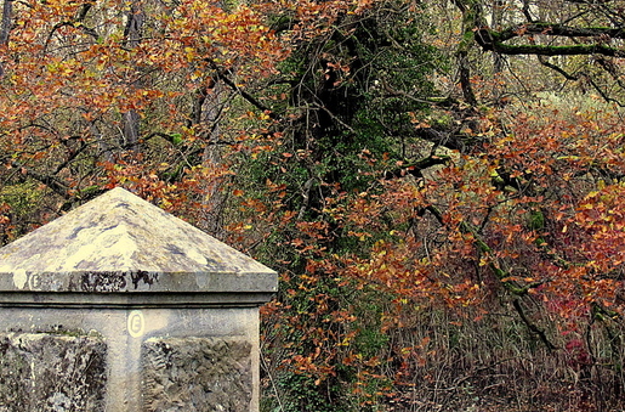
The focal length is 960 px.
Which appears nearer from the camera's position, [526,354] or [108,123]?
[108,123]

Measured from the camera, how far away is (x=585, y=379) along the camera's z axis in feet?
39.1

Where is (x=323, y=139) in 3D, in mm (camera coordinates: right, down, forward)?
(105, -641, 9326)

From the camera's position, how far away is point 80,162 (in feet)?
32.3

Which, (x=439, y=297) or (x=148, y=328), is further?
(x=439, y=297)

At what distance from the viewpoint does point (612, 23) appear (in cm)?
948

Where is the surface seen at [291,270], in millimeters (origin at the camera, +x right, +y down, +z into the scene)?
(-194, 605, 9044)

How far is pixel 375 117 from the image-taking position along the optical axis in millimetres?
9509

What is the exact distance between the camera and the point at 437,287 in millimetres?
8300

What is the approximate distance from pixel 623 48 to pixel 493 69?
2295mm

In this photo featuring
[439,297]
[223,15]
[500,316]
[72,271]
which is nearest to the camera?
[72,271]

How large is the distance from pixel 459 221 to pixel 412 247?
2.39ft

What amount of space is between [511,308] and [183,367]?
29.2 ft

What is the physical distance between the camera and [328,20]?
835cm

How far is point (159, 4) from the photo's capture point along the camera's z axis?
8.21 m

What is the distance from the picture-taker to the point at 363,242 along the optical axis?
9.38m

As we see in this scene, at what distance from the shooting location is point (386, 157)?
900cm

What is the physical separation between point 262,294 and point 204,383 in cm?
41

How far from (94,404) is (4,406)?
0.38m

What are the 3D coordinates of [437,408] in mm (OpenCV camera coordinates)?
(1177, 1908, 9014)

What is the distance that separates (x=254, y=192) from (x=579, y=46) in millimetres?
3349

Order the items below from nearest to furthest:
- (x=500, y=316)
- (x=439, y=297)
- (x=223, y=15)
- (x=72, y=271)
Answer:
1. (x=72, y=271)
2. (x=223, y=15)
3. (x=439, y=297)
4. (x=500, y=316)

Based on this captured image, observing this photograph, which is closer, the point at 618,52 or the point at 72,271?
the point at 72,271
